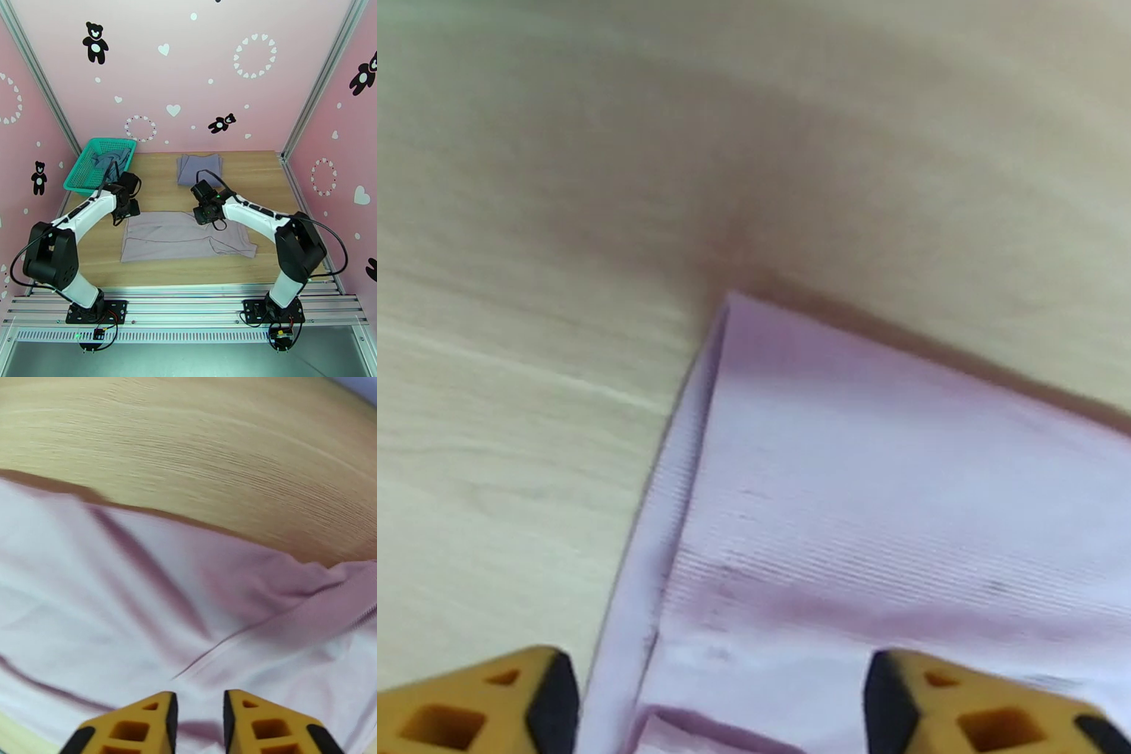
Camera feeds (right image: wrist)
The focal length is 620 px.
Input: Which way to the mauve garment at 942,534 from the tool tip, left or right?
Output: right
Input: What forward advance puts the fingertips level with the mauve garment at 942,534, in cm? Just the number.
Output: 6.3
